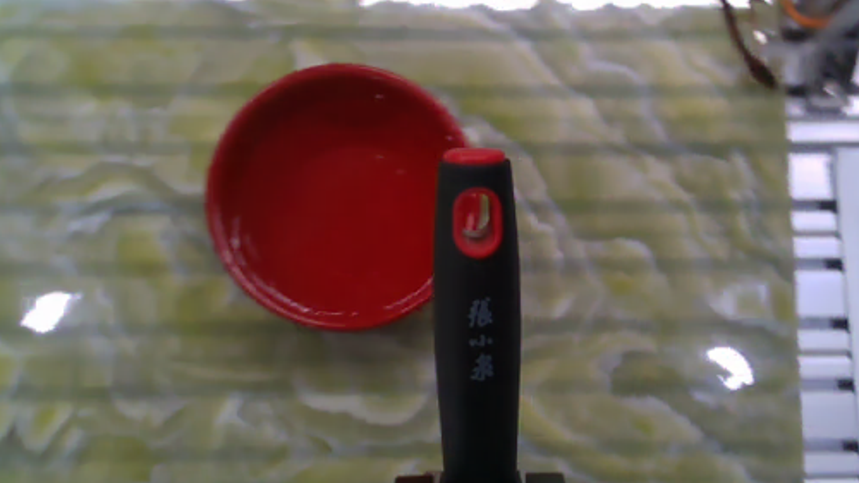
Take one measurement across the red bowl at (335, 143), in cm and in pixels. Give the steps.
Real size ≈ 16.1 cm
Edge pixels: (299, 321), (359, 65)
Apparent size = √((359 - 299)² + (321 - 65)²) = 263 px
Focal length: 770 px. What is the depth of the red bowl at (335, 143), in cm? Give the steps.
Distance from the camera = focal length × real size / apparent size = 770 × 16.1 / 263 = 47.1 cm
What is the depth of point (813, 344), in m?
0.502
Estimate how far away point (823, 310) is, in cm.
50.5
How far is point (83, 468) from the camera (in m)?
0.507
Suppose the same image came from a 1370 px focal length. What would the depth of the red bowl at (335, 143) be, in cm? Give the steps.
Distance from the camera = focal length × real size / apparent size = 1370 × 16.1 / 263 = 83.9 cm
